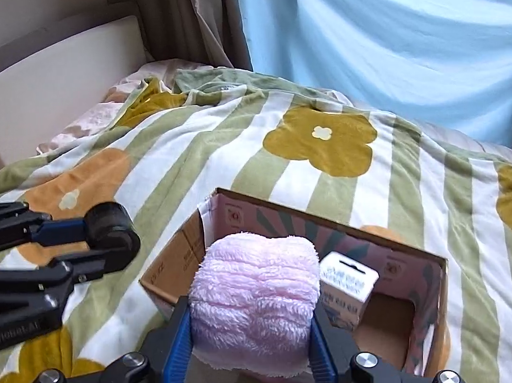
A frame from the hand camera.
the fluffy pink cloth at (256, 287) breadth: 48 millimeters
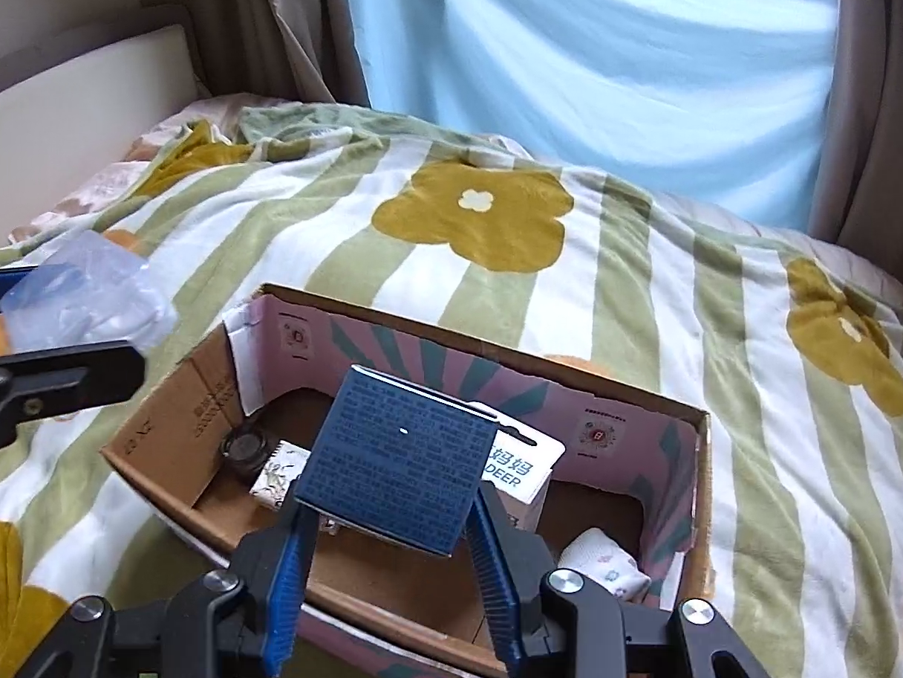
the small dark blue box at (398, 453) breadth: 36 millimeters
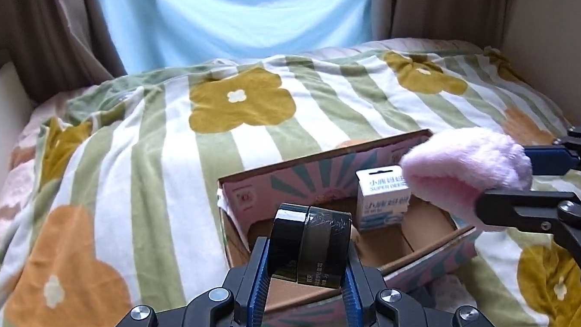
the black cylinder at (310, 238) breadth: 31 millimeters
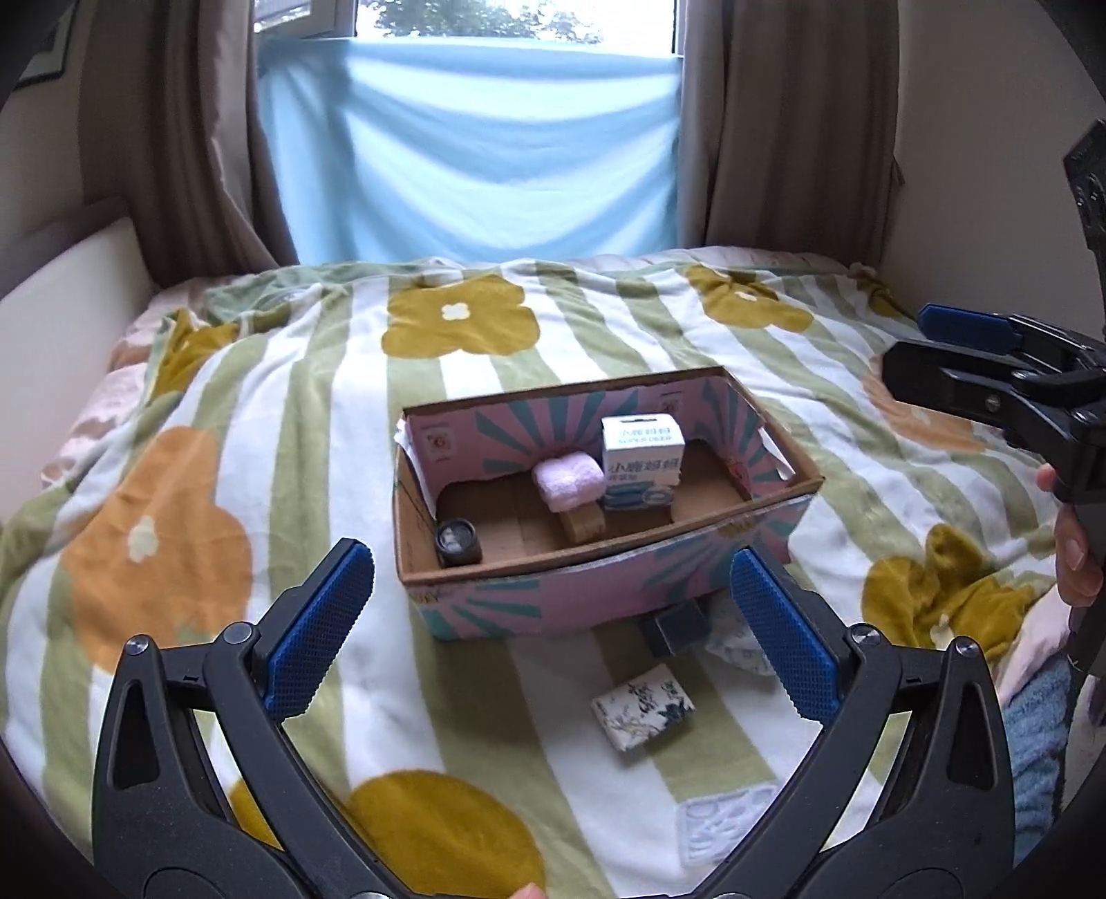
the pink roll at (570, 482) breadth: 55 millimeters
